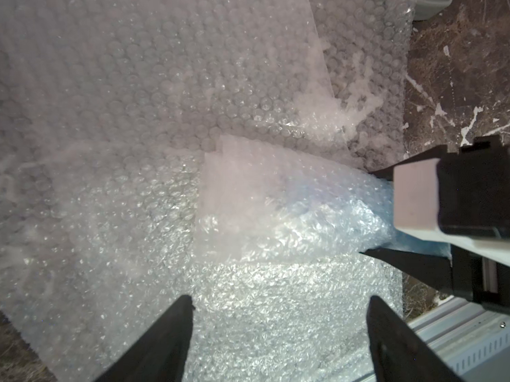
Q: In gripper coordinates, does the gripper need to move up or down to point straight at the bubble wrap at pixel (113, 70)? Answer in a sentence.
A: Go up.
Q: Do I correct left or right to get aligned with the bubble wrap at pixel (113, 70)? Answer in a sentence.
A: That's left.
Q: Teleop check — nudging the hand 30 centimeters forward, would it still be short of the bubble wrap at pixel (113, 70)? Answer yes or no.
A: no
